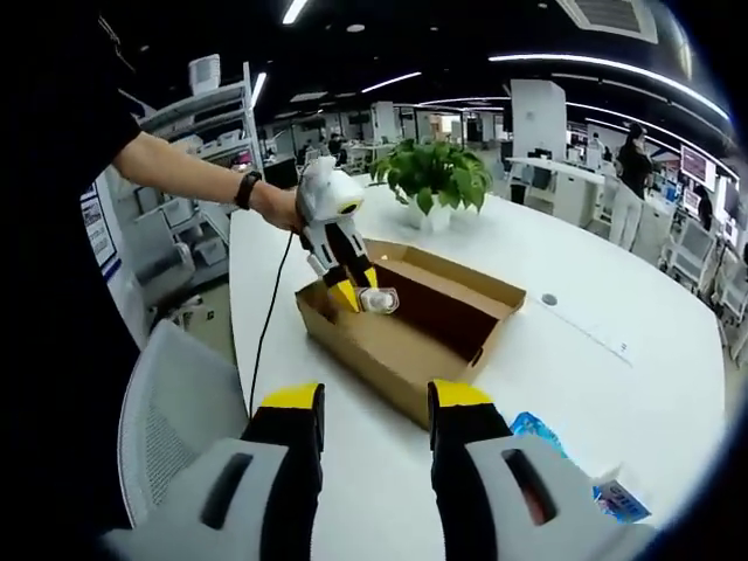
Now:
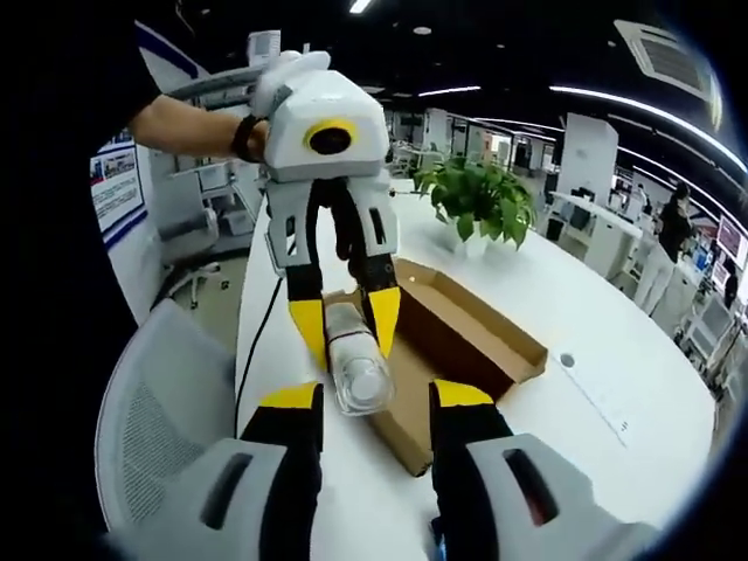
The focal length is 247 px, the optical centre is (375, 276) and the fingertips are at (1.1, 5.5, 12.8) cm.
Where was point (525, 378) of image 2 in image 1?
[508, 315]
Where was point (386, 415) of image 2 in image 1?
[389, 375]
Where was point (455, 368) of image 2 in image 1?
[443, 325]
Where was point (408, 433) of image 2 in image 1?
[414, 385]
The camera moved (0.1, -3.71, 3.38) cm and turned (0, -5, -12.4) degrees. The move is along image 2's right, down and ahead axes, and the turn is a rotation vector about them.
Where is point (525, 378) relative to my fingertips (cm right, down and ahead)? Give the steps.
Same point in image 1: (508, 315)
Lens distortion: too large to triangulate
Depth by eye: about 27.1 cm
Right of the camera: about 20.5 cm
Down from the camera: about 13.9 cm
Offset = (right, down, depth) - fingertips = (20.5, 13.9, 27.1) - (1.1, 5.5, 12.8) = (19.4, 8.4, 14.3) cm
Is that point where the fingertips would close? no
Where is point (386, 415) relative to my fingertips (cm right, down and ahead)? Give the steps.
Same point in image 1: (389, 375)
Lens distortion: too large to triangulate
Depth by eye: about 24.8 cm
Right of the camera: about 1.2 cm
Down from the camera: about 15.8 cm
Offset = (right, down, depth) - fingertips = (1.2, 15.8, 24.8) - (1.1, 5.5, 12.8) = (0.1, 10.3, 12.0) cm
Is that point where the fingertips would close? no
